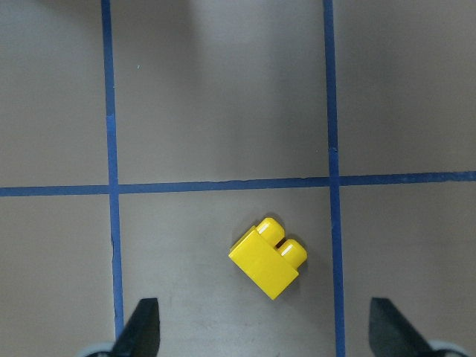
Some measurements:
Question: Give me the depth of the yellow block. Answer in a sentence.
Answer: Relative to the camera, the yellow block sits at a depth of 341mm.

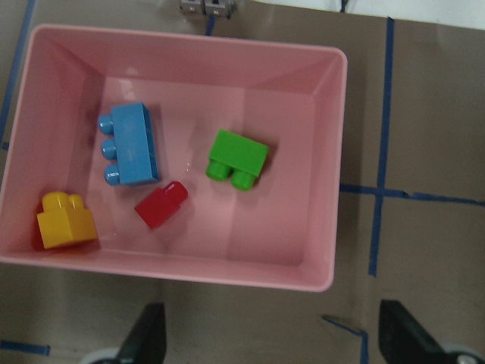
Question: Give me the depth of the blue block seen at (132,147). Answer in a sentence.
Answer: Relative to the camera, the blue block seen at (132,147) sits at a depth of 410mm.

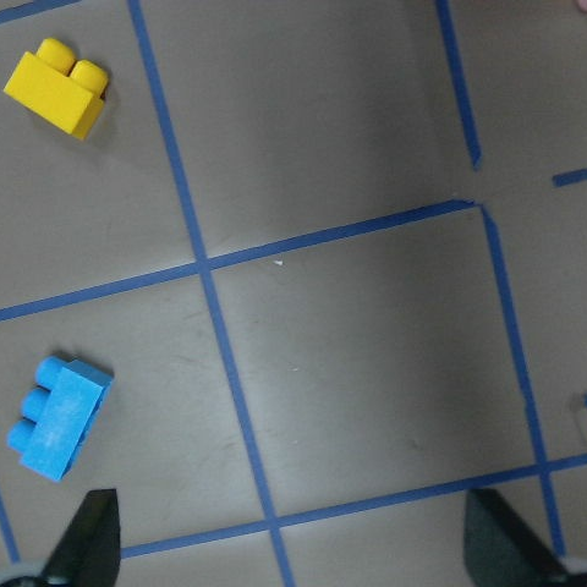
Question: Give me the depth of the yellow block seen at (67,100). Answer in a sentence.
Answer: Relative to the camera, the yellow block seen at (67,100) sits at a depth of 444mm.

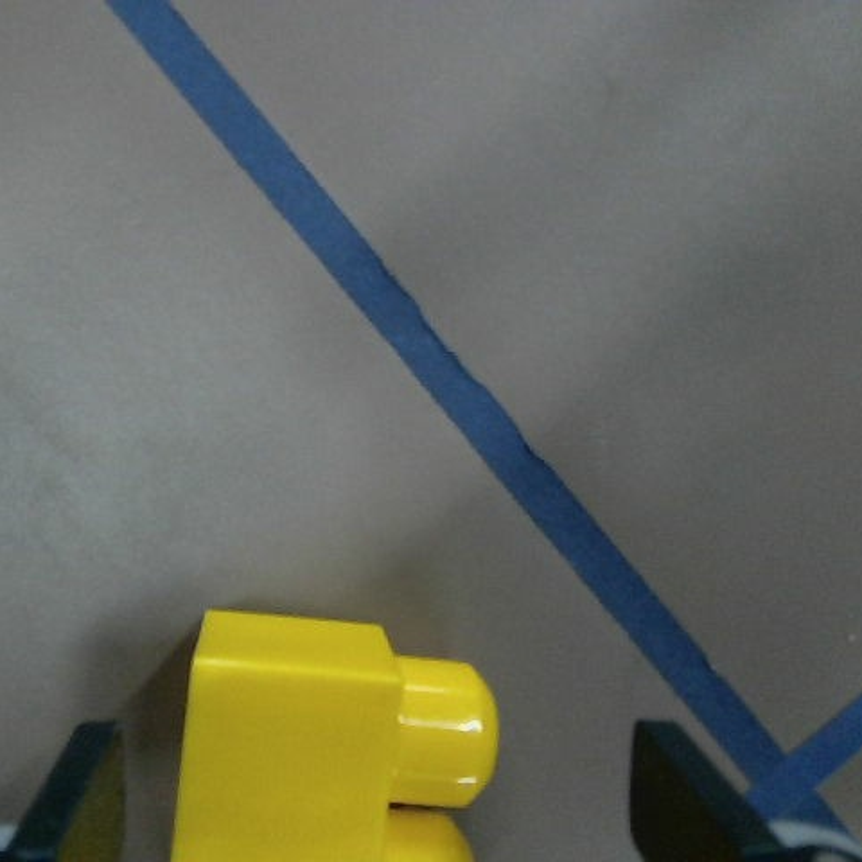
Question: Give me the depth of the yellow block. Answer in a sentence.
Answer: Relative to the camera, the yellow block sits at a depth of 146mm.

